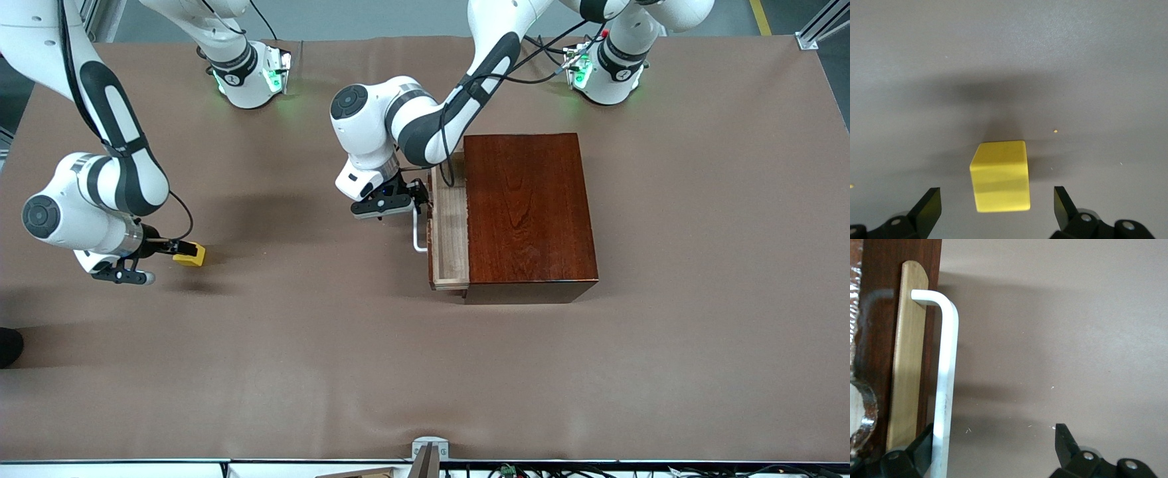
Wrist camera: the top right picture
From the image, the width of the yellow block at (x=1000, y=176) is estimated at 50 millimeters.
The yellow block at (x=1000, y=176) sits 167 millimeters from the camera.
